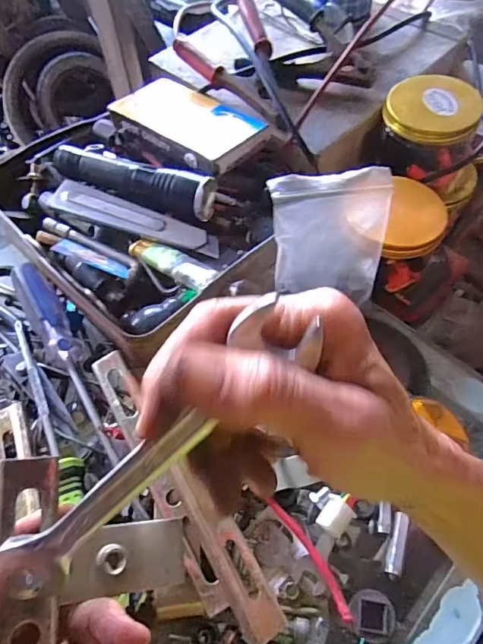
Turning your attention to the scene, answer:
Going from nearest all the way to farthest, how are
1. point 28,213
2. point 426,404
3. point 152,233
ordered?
point 426,404 → point 152,233 → point 28,213

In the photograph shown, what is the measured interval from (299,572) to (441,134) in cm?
37.2

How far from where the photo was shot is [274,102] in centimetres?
40.0

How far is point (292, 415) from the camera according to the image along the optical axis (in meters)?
0.132

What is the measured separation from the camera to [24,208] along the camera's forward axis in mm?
409

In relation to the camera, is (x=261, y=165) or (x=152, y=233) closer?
(x=152, y=233)

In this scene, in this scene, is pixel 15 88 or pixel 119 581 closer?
pixel 119 581

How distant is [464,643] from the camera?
27.3 cm

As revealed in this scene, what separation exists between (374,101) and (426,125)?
0.192ft

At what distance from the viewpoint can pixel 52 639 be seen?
0.574 feet

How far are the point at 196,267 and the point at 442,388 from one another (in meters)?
0.213

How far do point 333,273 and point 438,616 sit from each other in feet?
0.777

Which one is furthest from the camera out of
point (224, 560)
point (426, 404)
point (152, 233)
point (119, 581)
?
point (152, 233)

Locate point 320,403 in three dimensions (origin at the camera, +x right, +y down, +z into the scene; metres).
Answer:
(0.023, 0.024, 0.134)

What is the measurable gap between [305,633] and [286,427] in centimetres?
20.2

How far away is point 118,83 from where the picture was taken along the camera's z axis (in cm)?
48.2

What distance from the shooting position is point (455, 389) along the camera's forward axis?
0.357 meters

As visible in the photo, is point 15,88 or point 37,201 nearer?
point 37,201

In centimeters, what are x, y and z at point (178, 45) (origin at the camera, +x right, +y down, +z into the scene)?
(-6.1, -26.7, 44.1)

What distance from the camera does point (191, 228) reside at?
1.211ft

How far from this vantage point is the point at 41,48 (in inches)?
73.30

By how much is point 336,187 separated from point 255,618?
0.920ft

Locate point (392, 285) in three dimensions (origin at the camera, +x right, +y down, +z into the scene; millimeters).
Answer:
(133, -32, 401)
